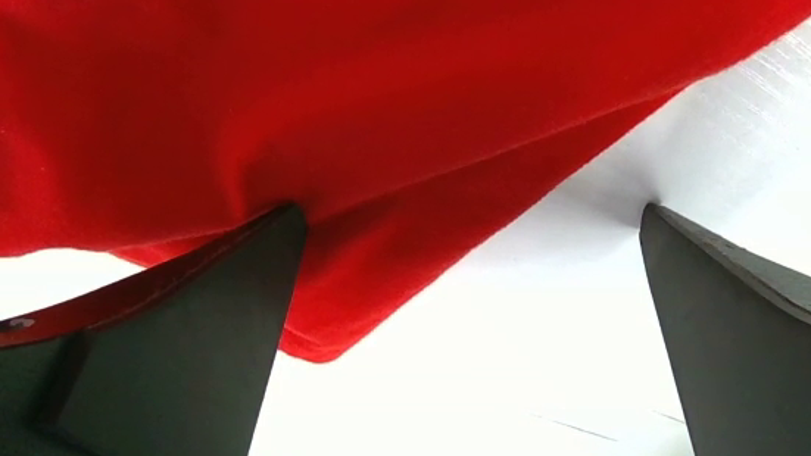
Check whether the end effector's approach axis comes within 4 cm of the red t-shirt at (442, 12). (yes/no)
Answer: no
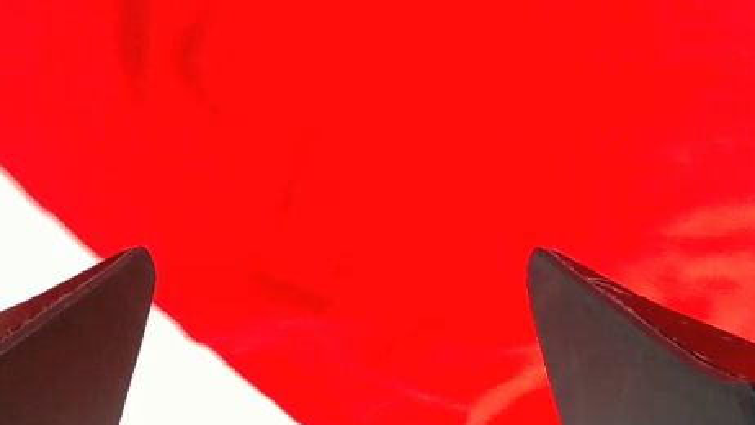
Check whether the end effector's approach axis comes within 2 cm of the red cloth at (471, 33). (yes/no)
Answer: no
